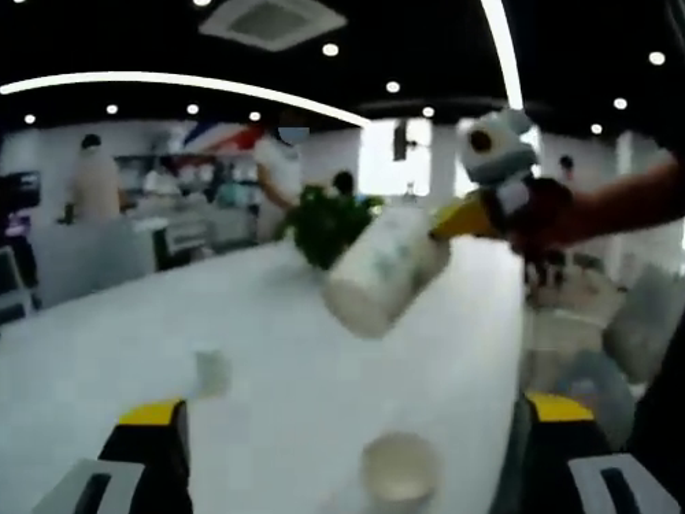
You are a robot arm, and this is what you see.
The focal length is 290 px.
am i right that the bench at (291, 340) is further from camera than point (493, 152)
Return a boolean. True
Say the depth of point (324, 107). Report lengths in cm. 479.7 centimeters.
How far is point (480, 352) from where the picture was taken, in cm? 52.3 centimeters.
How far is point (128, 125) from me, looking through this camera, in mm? 3631 millimeters.
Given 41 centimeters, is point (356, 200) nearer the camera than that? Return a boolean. False
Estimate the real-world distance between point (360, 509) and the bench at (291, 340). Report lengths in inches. 15.2 inches.
